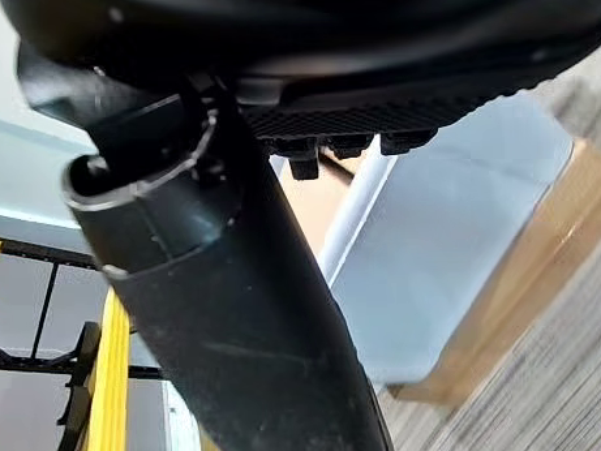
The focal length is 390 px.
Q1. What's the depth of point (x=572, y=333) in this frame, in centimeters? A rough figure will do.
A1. 63 centimeters.

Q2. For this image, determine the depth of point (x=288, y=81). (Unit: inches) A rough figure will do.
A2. 2 inches.

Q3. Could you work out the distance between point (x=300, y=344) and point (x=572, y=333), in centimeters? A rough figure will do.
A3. 72 centimeters.

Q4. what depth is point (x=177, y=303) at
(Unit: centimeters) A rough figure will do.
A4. 7 centimeters.

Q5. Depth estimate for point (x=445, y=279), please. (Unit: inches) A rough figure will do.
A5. 19 inches.

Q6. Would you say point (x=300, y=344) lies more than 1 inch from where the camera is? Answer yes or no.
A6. Yes.

